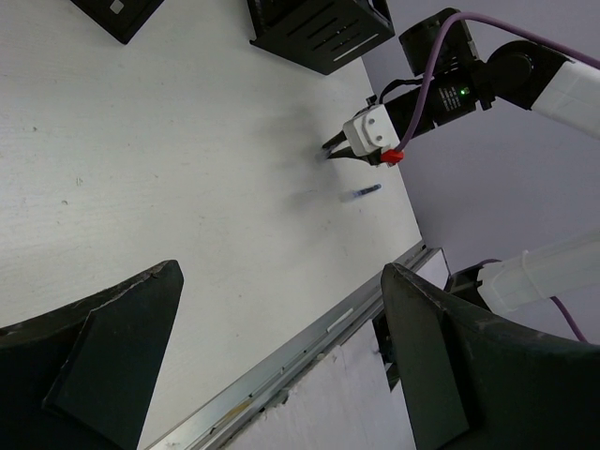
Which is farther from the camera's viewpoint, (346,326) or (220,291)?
(346,326)

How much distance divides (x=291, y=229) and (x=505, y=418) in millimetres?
397

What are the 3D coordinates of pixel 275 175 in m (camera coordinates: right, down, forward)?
(-0.022, -0.066, 0.458)

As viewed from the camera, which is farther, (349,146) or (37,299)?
(349,146)

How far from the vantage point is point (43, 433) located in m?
0.074

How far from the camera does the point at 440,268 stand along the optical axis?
821 mm

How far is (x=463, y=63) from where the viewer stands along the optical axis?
0.402m

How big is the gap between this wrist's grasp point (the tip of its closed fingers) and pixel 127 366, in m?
0.066

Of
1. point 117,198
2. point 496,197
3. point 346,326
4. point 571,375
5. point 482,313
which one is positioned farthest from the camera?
point 496,197

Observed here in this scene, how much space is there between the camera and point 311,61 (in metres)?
0.570

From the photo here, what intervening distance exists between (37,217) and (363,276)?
1.417ft

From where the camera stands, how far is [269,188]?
17.47 inches

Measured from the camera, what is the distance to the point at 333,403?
0.434m

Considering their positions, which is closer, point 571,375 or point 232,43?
point 571,375

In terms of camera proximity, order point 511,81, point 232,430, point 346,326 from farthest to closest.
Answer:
point 346,326
point 511,81
point 232,430

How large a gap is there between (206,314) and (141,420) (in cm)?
22.3

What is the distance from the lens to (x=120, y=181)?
30.1cm

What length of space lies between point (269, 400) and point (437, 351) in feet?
1.044

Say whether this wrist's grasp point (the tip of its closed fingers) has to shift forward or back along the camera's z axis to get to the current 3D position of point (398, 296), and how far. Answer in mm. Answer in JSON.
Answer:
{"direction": "back", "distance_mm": 23}

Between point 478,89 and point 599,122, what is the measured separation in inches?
4.82

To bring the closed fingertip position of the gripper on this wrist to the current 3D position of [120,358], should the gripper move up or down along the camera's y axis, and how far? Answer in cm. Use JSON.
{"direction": "down", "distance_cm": 1.9}

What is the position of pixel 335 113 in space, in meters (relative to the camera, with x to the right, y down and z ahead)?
(0.072, -0.195, 0.624)

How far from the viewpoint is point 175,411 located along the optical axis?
0.291 metres

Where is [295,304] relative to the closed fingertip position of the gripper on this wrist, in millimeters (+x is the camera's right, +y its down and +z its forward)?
(9, 72, 281)

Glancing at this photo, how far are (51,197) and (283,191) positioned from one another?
0.262 metres

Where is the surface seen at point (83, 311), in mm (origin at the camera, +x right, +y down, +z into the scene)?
(-53, 21, 92)

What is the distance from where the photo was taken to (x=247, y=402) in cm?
35.3
